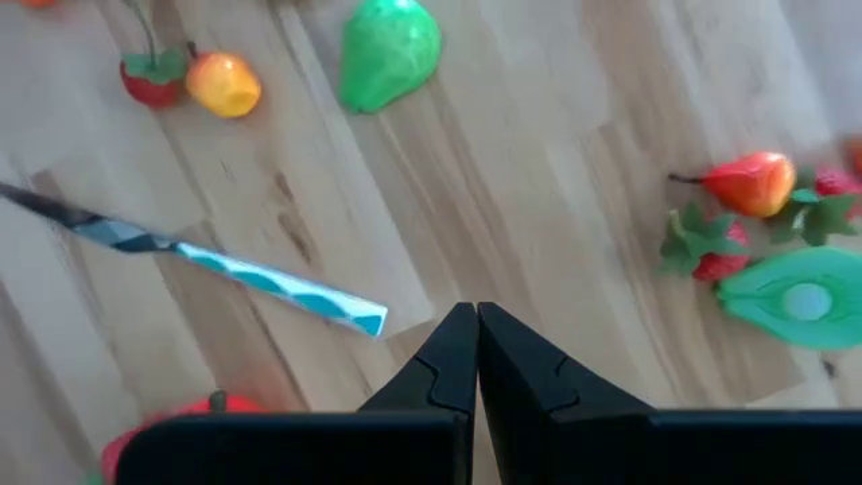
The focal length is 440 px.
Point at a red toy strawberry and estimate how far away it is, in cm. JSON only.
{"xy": [705, 248], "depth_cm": 20.3}
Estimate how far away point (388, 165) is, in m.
0.232
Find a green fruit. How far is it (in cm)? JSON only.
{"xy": [393, 42], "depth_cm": 20.6}
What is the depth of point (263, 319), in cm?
24.3
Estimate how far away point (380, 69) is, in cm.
21.2
